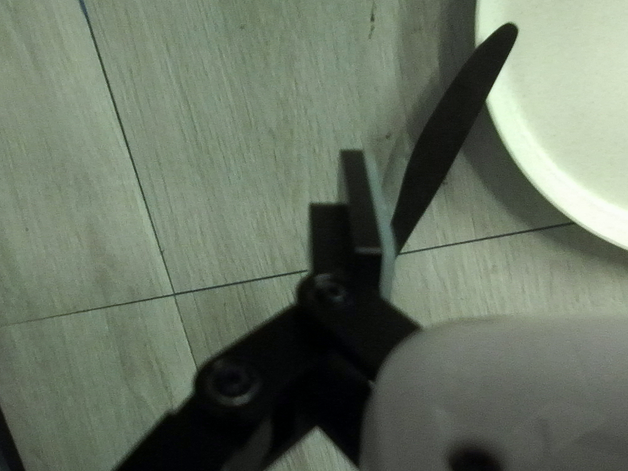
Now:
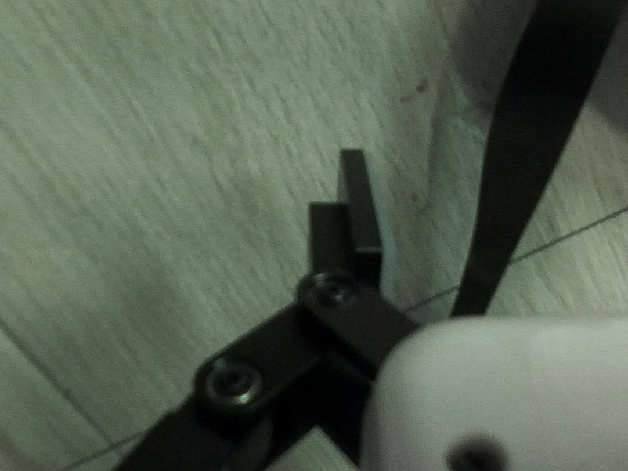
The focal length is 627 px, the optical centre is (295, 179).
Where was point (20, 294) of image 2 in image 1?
[159, 186]
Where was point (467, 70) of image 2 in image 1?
[412, 134]
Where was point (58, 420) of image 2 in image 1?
[151, 266]
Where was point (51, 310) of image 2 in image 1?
[171, 200]
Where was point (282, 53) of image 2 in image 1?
[324, 100]
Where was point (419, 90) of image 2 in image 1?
[386, 137]
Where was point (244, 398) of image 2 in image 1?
on the gripper
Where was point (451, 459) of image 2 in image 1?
on the gripper
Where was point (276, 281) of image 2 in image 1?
[288, 220]
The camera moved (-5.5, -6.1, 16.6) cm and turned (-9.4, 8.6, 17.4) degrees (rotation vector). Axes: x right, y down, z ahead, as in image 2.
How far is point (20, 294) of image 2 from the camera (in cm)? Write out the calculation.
Same point in image 1: (159, 186)
Lens distortion: small
Without the rotation = (159, 186) rotated by (9.4, -8.6, -17.4) degrees = (49, 139)
Shift in y = 139 - 294 = -155 px
Pixels from centre = 139 - 179 = -40 px
Depth = (focal length * move down - pixels from centre * move ahead) / shift = (627 * (-6.1) - (-40) * 16.6) / (-155) = (-3824.7 - (-664)) / (-155) = -3160.7 / (-155) = 20.4 cm
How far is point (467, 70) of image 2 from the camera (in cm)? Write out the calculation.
Same point in image 1: (412, 134)
Lens distortion: small
Without the rotation = (412, 134) rotated by (9.4, -8.6, -17.4) degrees = (285, 12)
Shift in x = 285 - 467 = -182 px
Pixels from centre = 285 - 295 = -10 px
Depth = (focal length * move right - pixels from centre * move ahead) / shift = (627 * (-5.5) - (-10) * 16.6) / (-182) = (-3448.5 - (-166)) / (-182) = -3282.5 / (-182) = 18.0 cm
